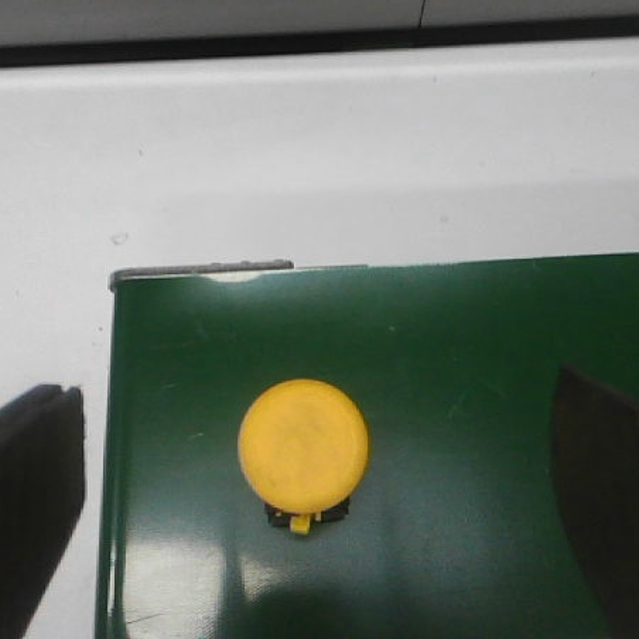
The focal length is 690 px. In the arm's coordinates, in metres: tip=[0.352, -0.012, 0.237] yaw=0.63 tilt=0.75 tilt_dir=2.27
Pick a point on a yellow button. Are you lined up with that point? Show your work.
Yellow button: pixel (304, 433)
Going straight down, the gripper lands at: (328, 511)
Offset right in the picture: about -0.009 m
Offset up in the picture: about 0.024 m
Picture right, in the arm's axes = (cos(yaw), sin(yaw)) = (cos(0.63), sin(0.63)) = (0.808, 0.589)
Picture up, in the arm's axes = (-sin(yaw), cos(yaw)) = (-0.589, 0.808)
Move = offset right * picture right + offset up * picture up = -0.009 * (0.808, 0.589) + 0.024 * (-0.589, 0.808) = (-0.021, 0.014) m
Target = tip + move = (0.352, -0.012) + (-0.021, 0.014) = (0.331, 0.002) m
Length of the move = sqrt((-0.021)^2 + 0.014^2) = 0.025 m
Lined up (within 0.02 m)? 0.025 >= 0.02, so no
